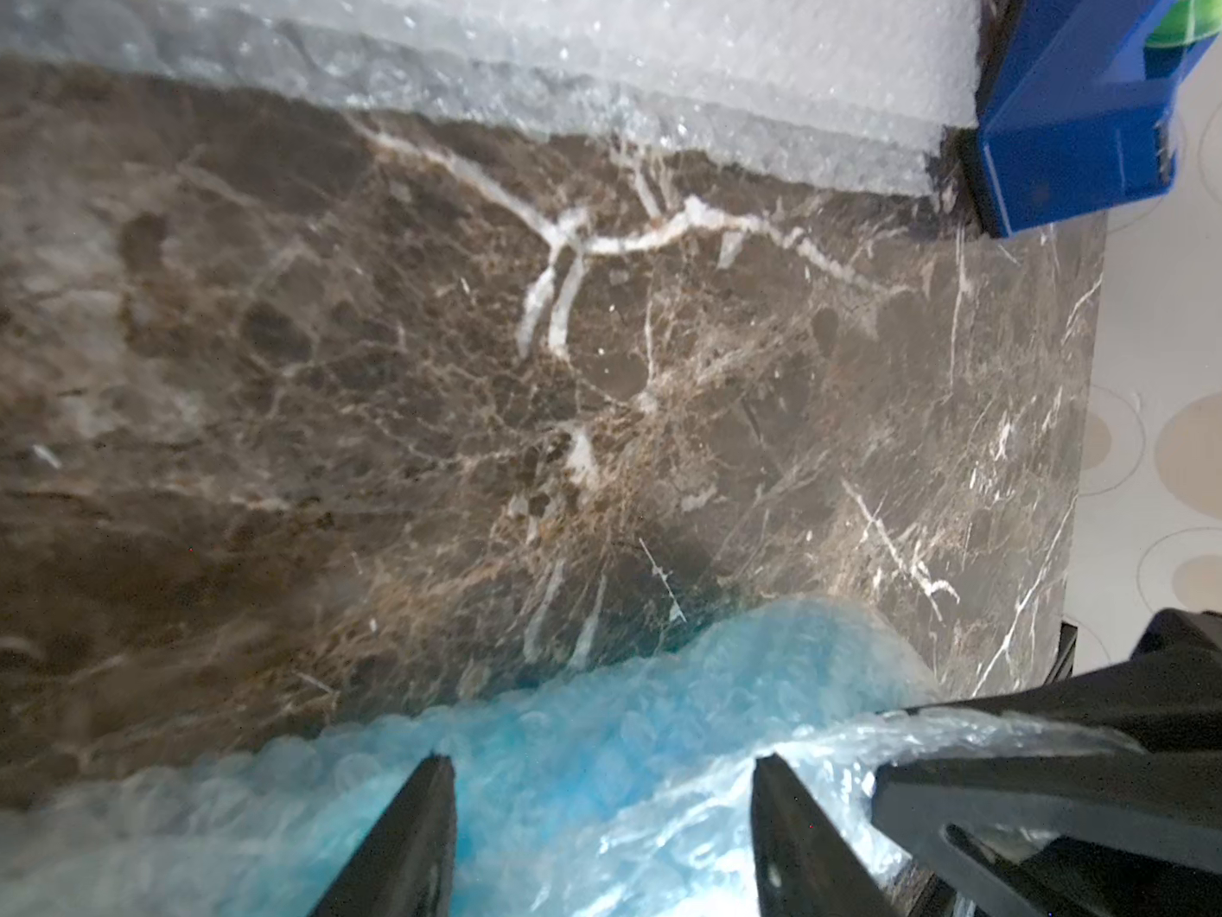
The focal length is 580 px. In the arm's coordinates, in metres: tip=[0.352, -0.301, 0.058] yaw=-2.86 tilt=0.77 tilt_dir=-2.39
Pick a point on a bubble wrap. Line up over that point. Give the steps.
Bubble wrap: at (161, 874)
Going straight down, the gripper lands at: (468, 679)
Error right in the image ≈ -0.056 m
Error up in the image ≈ -0.012 m
Image right, in the arm's axes = (cos(yaw), sin(yaw)) = (cos(-2.86), sin(-2.86)) = (-0.961, -0.278)
Image up, in the arm's axes = (-sin(yaw), cos(yaw)) = (0.278, -0.961)
Move = error right · image right + error up · image up = -0.056 · (-0.961, -0.278) + (-0.012) · (0.278, -0.961) = (0.050, 0.027) m
Target = tip + move = (0.352, -0.301) + (0.050, 0.027) = (0.402, -0.274) m
Distance to move = √(0.050² + 0.027²) = 0.057 m
Already lined up (within 0.02 m)? 0.057 ≥ 0.02, so no
